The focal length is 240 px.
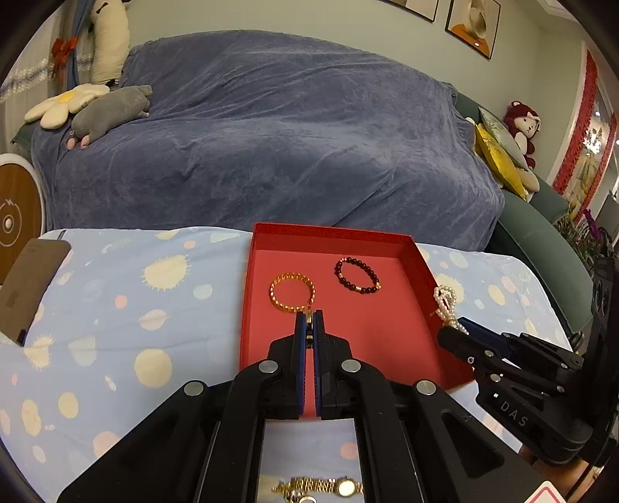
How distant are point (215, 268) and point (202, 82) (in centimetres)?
108.1

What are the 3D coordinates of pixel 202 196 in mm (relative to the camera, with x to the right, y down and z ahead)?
(-352, -207, 704)

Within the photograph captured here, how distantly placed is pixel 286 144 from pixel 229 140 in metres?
0.18

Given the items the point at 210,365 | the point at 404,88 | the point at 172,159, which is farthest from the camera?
the point at 404,88

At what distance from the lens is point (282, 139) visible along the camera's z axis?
28.11 inches

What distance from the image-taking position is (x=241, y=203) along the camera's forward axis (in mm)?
738

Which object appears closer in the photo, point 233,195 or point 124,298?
point 124,298

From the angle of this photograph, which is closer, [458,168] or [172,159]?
[172,159]

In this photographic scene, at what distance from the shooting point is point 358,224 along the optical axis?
83.5cm

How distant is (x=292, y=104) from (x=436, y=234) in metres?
0.84

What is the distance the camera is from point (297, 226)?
0.32 metres

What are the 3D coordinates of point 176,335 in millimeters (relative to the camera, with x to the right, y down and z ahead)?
(-147, 83, 225)

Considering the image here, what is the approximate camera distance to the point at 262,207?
0.76 m

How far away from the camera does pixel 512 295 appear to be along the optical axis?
384 millimetres

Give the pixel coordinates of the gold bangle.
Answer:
(291,295)

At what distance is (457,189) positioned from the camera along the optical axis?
33.31 inches

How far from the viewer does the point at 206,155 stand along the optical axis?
25.46 inches

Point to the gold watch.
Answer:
(322, 486)

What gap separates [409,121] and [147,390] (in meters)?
1.38
